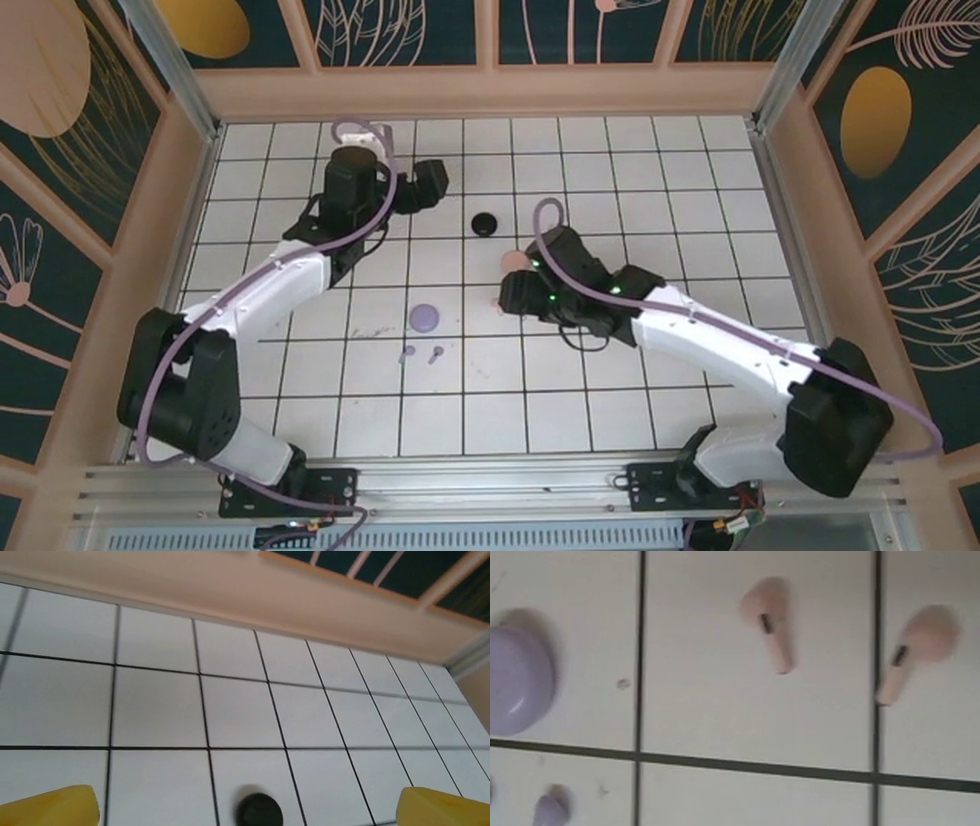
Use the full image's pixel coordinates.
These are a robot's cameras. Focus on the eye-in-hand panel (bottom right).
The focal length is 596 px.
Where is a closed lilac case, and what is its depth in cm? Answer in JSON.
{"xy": [504, 682], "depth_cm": 25.8}
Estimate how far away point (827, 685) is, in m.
0.218
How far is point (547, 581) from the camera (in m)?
0.274
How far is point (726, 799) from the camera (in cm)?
23.2
